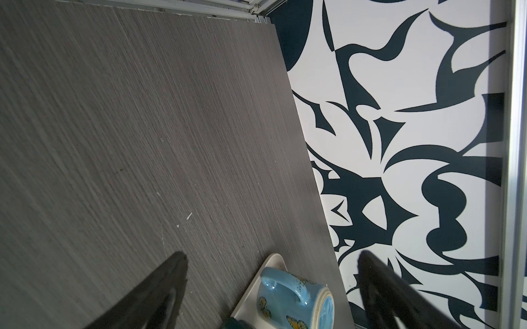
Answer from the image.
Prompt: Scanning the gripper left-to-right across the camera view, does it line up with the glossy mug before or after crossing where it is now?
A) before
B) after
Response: B

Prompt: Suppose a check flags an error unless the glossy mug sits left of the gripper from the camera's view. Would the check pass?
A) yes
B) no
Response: B

